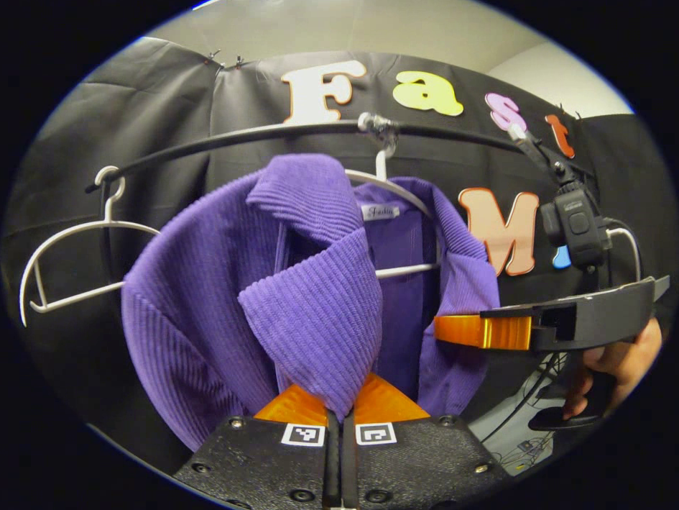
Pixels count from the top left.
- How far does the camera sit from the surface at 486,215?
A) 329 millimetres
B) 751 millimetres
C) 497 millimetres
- C
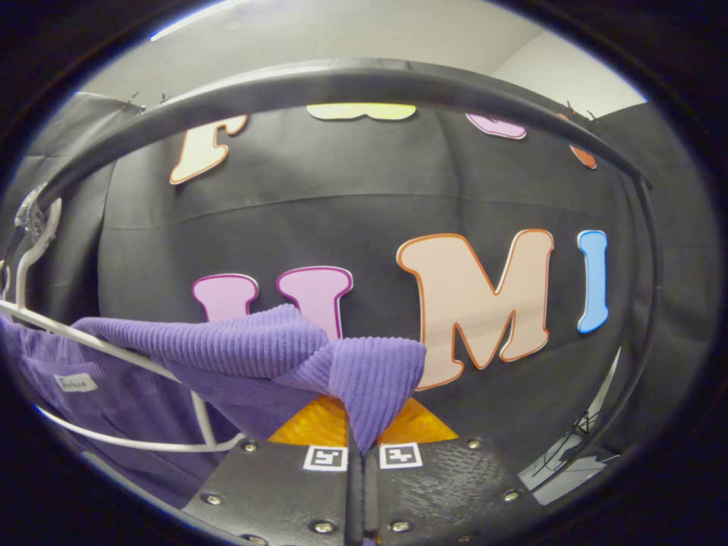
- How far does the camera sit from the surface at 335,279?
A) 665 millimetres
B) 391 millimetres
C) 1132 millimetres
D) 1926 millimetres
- B
